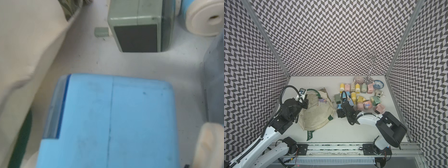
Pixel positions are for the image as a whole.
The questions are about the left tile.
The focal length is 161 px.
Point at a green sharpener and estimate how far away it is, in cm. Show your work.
Position in the image: (139, 5)
Endpoints: (109, 2), (175, 3)
Span in the image = √((175 − 109)² + (3 − 2)²) = 66 px
Physical span ≈ 5.7 cm
Distance from the camera = focal length × physical span ÷ span in the image = 161 × 5.7 ÷ 66 = 13.9 cm
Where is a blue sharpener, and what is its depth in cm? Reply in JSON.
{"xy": [107, 148], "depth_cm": 6.3}
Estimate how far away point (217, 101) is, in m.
0.129
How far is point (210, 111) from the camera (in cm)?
14.3
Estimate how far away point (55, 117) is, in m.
0.069
